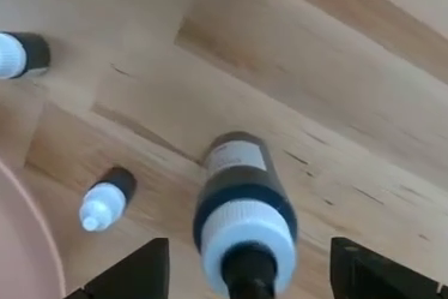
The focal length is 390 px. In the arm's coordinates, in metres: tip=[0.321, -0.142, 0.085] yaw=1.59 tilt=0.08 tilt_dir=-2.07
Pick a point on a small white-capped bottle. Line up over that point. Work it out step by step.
Small white-capped bottle: pixel (7, 54)
Going straight down, the gripper lands at: (254, 252)
Gap right in the image ≈ -0.094 m
Gap up in the image ≈ 0.053 m
Image right, in the arm's axes = (cos(yaw), sin(yaw)) = (cos(1.59), sin(1.59)) = (-0.019, 1.000)
Image up, in the arm's axes = (-sin(yaw), cos(yaw)) = (-1.000, -0.019)
Move = gap right * image right + gap up * image up = -0.094 * (-0.019, 1.000) + 0.053 * (-1.000, -0.019) = (-0.051, -0.095) m
Target = tip + move = (0.321, -0.142) + (-0.051, -0.095) = (0.270, -0.237) m
Length of the move = sqrt((-0.051)^2 + (-0.095)^2) = 0.108 m
Lined up already (within 0.02 m)? 0.108 >= 0.02, so no
